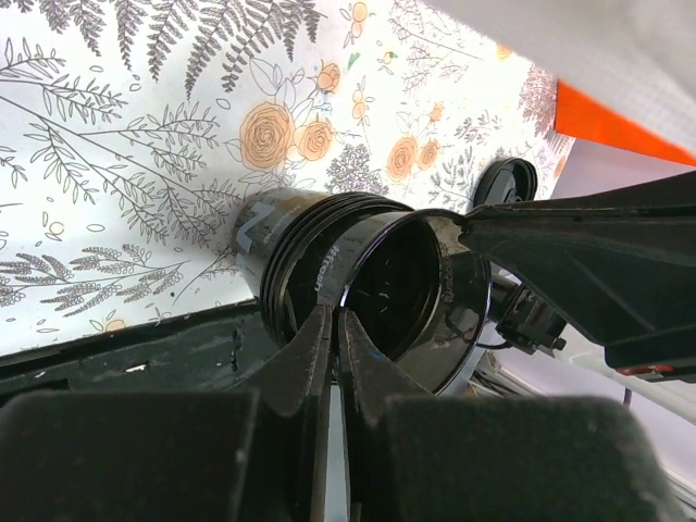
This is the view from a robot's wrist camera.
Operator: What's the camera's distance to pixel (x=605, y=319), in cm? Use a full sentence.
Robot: Pixel (x=605, y=319) appears at a camera distance of 17.1 cm.
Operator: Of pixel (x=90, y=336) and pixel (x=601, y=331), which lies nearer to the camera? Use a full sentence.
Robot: Of pixel (x=90, y=336) and pixel (x=601, y=331), nearest the camera position is pixel (x=601, y=331).
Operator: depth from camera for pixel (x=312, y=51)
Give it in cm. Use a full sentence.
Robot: Relative to the camera, pixel (x=312, y=51) sits at a depth of 25.1 cm.
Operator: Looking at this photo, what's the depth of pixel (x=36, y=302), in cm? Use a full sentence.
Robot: The z-distance from the camera to pixel (x=36, y=302) is 19.8 cm.
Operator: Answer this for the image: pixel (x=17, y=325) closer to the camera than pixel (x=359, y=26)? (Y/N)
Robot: Y.
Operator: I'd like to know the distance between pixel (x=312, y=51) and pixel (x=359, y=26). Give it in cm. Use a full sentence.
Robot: Between pixel (x=312, y=51) and pixel (x=359, y=26), the distance is 4.1 cm.
